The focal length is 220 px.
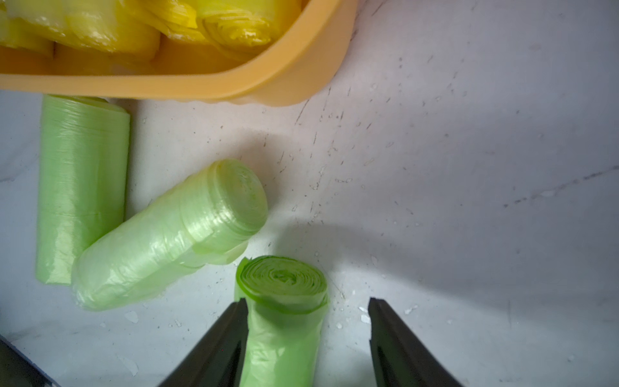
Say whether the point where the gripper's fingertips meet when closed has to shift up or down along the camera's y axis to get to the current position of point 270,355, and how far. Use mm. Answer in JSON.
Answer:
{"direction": "down", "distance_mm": 30}

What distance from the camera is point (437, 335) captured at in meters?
0.125

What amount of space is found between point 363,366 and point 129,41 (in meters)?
0.246

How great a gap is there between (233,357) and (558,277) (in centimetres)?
15.7

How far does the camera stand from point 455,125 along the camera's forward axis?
0.381ft

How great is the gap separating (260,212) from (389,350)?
8.8 cm

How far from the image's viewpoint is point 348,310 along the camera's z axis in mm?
140

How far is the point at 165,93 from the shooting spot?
82 mm

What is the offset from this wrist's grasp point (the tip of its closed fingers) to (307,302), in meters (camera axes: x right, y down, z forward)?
(0.000, 0.005, 0.019)

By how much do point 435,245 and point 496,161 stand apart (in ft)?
0.166

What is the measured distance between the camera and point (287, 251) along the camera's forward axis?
150 mm

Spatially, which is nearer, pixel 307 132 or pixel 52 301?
pixel 307 132

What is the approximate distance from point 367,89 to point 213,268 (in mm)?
163

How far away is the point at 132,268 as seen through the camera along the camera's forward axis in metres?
0.133

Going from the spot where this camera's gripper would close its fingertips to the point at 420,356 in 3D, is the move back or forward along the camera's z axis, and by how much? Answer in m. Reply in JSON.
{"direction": "back", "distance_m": 0.031}

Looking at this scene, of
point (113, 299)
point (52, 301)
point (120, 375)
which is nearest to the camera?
point (113, 299)

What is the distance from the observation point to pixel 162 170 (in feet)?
0.593

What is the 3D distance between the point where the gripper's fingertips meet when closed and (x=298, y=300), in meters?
0.019

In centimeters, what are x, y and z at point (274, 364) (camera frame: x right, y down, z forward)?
(-1.7, 8.5, 11.3)

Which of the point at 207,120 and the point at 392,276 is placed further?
the point at 207,120

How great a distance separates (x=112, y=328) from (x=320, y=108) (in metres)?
0.275

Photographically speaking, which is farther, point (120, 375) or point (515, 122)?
point (120, 375)

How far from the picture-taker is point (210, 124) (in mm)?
162

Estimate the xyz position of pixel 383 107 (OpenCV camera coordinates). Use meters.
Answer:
(0.045, -0.044, 0.126)

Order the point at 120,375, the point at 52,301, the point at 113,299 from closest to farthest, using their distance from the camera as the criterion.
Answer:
the point at 113,299 → the point at 120,375 → the point at 52,301

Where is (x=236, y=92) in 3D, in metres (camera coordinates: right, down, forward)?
(-0.023, -0.030, 0.073)

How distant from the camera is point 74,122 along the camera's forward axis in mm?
150
